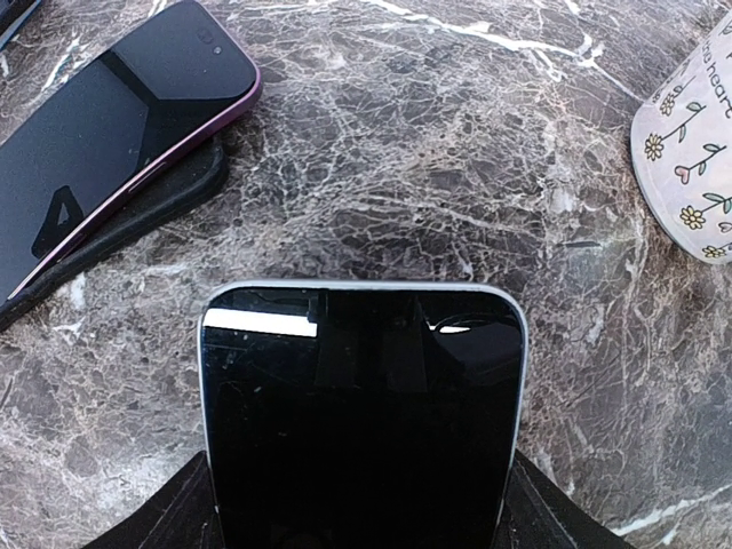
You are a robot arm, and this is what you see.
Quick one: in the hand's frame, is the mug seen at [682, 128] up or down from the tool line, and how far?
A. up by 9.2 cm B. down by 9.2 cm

A. up by 9.2 cm

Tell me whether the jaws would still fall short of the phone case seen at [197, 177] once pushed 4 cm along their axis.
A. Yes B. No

A. Yes

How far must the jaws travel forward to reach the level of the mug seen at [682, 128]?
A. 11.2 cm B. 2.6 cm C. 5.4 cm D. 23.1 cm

C. 5.4 cm

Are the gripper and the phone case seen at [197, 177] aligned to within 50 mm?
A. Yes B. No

B. No

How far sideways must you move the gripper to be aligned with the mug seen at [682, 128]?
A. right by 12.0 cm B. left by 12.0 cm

A. right by 12.0 cm

